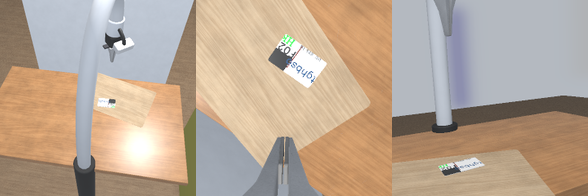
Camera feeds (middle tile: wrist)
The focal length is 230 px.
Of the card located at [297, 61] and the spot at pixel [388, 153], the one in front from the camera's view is the card located at [297, 61].
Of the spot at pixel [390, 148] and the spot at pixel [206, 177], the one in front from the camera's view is the spot at pixel [390, 148].
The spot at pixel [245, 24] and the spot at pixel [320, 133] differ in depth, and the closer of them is the spot at pixel [245, 24].
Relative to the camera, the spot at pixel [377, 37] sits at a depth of 0.377 m.
